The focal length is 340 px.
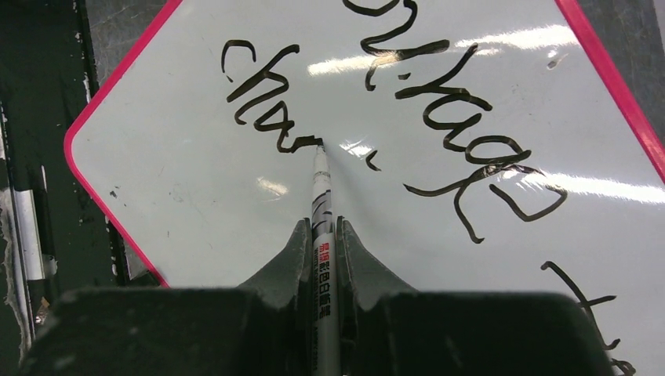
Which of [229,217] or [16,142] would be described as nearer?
[229,217]

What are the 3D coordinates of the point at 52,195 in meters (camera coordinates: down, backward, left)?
(0.005, -0.265, 0.220)

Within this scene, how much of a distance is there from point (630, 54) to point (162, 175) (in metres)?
0.594

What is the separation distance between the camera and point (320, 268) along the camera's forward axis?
9.4 centimetres

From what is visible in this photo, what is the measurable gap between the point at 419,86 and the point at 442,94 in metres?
0.012

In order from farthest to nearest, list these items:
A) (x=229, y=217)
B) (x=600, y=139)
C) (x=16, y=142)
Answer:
(x=16, y=142), (x=229, y=217), (x=600, y=139)

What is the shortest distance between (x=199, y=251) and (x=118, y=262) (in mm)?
90

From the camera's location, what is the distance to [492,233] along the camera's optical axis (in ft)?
0.585

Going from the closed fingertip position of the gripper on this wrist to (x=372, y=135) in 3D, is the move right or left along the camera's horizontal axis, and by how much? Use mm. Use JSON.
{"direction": "right", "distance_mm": 24}

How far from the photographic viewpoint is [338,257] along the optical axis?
0.099m

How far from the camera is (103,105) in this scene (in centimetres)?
22.4

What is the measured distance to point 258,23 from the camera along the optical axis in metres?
0.180

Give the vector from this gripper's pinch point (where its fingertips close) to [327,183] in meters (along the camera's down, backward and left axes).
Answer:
(-0.019, -0.008, 0.000)

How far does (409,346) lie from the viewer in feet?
0.099

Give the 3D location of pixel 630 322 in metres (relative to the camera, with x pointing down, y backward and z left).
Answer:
(0.068, -0.171, -0.153)

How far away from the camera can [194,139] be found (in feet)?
0.698

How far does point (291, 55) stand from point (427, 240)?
0.125 meters

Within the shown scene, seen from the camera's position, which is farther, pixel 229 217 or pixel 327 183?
pixel 229 217

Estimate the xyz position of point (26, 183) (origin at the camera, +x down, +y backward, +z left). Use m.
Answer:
(-0.004, -0.261, 0.237)

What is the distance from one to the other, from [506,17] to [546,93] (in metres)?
0.038

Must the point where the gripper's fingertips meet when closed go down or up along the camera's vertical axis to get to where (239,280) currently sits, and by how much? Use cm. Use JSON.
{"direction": "down", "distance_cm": 4.7}

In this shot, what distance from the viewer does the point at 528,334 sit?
31mm

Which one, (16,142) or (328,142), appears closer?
(328,142)

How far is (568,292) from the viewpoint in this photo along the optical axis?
0.176 m

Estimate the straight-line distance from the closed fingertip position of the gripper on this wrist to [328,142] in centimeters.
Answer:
5.8

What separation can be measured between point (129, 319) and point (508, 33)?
174 mm

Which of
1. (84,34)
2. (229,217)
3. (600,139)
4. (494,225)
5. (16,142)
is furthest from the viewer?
(84,34)
